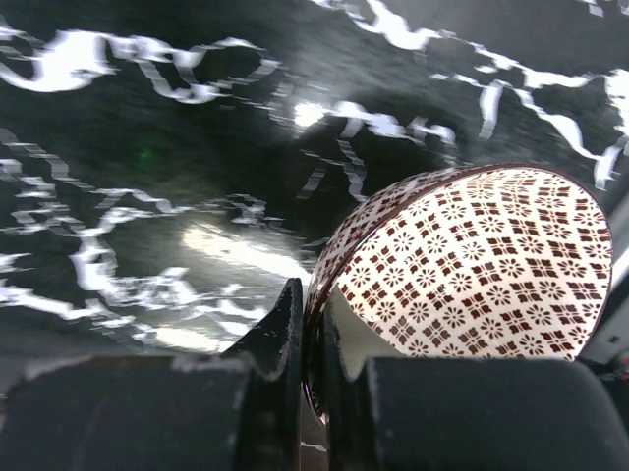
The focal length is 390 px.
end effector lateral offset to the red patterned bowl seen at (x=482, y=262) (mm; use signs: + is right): 74
